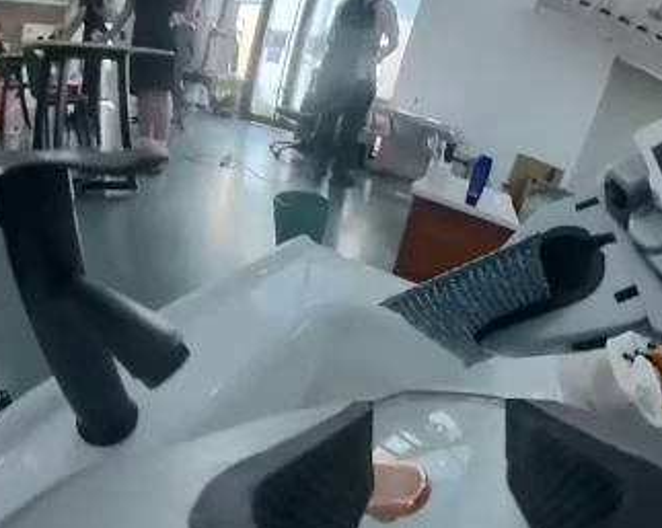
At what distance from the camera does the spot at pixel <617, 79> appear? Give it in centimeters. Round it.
213 cm
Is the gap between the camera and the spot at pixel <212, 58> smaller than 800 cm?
Yes
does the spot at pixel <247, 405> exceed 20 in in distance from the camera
No
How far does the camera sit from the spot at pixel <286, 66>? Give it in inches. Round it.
161 in
